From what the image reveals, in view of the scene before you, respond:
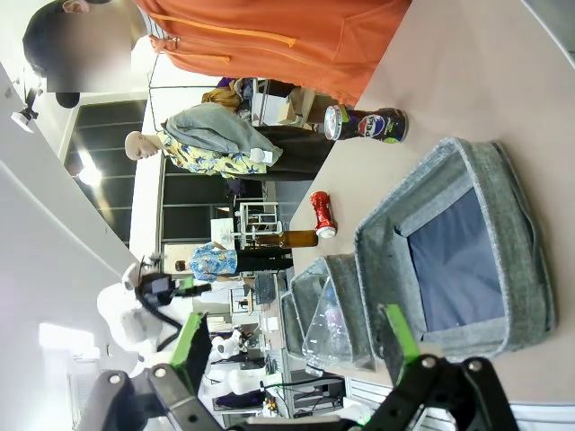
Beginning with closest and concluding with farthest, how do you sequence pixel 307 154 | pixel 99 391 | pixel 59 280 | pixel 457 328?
pixel 99 391 < pixel 457 328 < pixel 307 154 < pixel 59 280

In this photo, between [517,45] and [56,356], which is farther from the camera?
[56,356]

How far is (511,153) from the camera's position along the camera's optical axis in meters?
0.293

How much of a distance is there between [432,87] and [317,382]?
7.694 ft

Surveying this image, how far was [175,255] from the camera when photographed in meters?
5.439

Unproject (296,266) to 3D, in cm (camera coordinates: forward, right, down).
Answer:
(129.9, 2.9, 17.3)

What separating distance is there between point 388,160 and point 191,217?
5.441m

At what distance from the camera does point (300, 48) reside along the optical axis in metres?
0.552

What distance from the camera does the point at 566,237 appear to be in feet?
0.748

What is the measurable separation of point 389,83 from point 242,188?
5484 millimetres

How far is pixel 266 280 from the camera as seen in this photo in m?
2.606

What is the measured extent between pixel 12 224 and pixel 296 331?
238.8 cm

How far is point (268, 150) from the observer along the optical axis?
165.3 cm

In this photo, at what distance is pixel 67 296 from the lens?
2.630m

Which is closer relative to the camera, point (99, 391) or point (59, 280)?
point (99, 391)

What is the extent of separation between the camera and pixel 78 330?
267.6cm

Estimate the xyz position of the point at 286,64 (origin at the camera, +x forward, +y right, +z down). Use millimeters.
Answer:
(601, -5, -322)

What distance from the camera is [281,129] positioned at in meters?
1.725

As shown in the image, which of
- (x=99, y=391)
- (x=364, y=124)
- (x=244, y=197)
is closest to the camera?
(x=99, y=391)

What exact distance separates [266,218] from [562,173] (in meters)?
5.703

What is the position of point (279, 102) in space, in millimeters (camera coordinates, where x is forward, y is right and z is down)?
(2982, -87, -1165)

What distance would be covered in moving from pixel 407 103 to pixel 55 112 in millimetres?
4762
